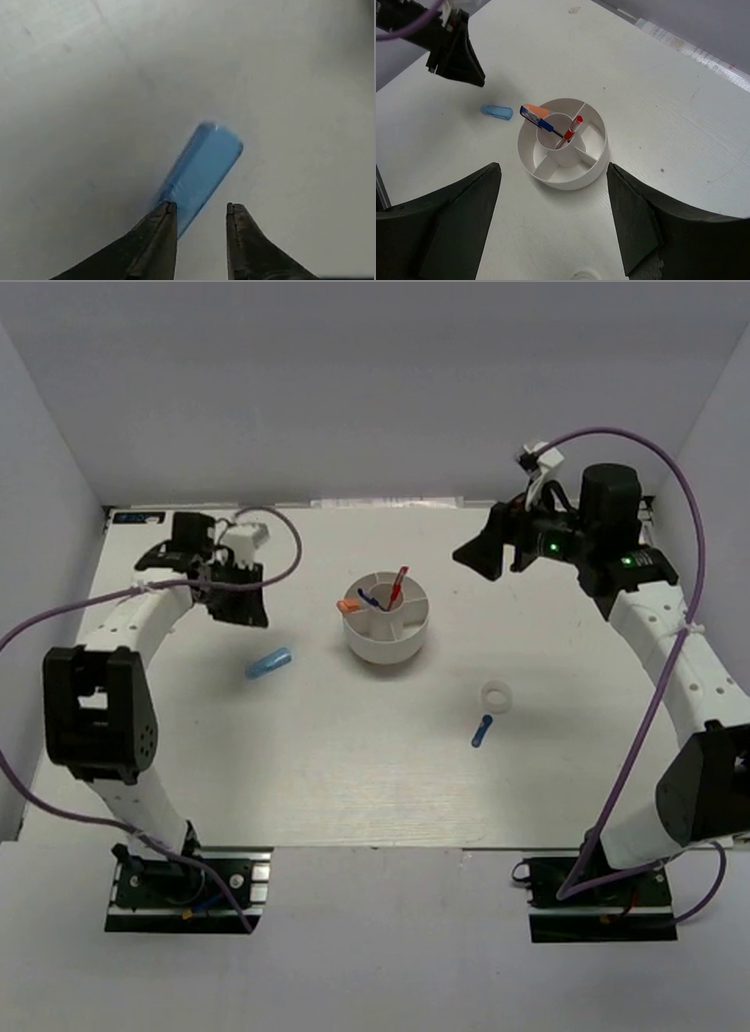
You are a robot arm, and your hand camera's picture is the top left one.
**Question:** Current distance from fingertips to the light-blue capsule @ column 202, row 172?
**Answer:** 3.5 inches

